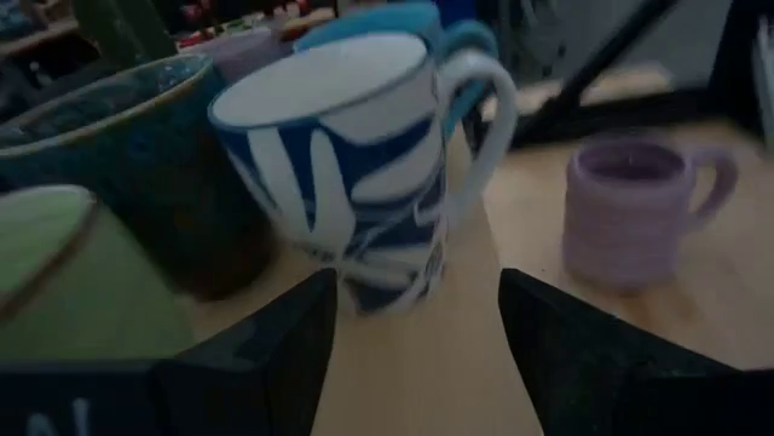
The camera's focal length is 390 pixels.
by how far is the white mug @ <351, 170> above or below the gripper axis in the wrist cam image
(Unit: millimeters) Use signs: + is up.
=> +29
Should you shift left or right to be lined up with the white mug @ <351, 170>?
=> left
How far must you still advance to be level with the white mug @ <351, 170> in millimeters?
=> 25
